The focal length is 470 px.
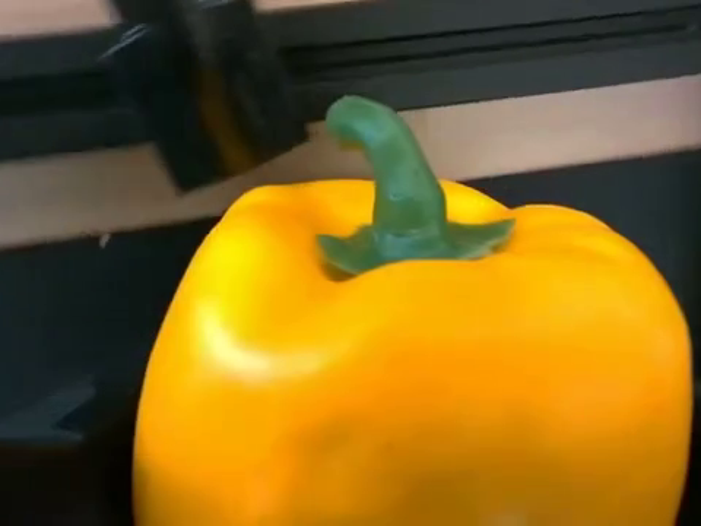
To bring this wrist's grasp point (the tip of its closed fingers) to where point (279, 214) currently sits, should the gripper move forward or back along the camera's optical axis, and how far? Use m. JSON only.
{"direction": "back", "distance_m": 0.033}

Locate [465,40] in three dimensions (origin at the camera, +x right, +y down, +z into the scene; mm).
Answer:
(24, -48, 102)

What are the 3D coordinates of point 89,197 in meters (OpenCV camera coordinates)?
(-0.060, -0.015, 0.108)

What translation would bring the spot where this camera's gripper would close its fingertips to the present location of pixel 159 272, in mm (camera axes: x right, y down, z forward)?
(-55, -16, 7)

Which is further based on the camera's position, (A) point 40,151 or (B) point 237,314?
(A) point 40,151

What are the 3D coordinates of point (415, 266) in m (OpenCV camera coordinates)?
(0.008, 0.000, 0.062)

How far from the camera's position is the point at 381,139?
0.077 metres

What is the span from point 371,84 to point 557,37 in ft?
0.145

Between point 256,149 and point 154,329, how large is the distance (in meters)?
0.059

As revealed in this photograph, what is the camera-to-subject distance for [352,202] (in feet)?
0.281

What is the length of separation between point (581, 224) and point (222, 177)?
0.065m

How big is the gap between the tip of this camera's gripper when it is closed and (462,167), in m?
0.050

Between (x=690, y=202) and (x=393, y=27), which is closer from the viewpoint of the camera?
(x=393, y=27)

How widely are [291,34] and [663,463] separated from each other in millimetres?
94

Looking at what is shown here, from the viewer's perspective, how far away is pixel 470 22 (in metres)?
0.099

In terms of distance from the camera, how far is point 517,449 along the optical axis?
5.4 centimetres

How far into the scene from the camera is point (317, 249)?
0.235 ft

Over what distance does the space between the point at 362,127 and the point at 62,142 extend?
63 mm

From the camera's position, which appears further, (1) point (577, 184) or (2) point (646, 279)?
(1) point (577, 184)

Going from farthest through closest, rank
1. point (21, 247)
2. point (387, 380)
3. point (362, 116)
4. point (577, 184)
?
1. point (577, 184)
2. point (21, 247)
3. point (362, 116)
4. point (387, 380)

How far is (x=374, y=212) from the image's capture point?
0.252ft

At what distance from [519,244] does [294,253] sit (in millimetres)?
33

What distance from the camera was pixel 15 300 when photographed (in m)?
0.112

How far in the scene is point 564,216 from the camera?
77mm

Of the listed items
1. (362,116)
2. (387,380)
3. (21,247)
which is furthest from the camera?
(21,247)

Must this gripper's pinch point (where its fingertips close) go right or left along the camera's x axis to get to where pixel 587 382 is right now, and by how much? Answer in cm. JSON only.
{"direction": "right", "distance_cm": 2.0}

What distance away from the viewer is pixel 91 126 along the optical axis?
0.094 m
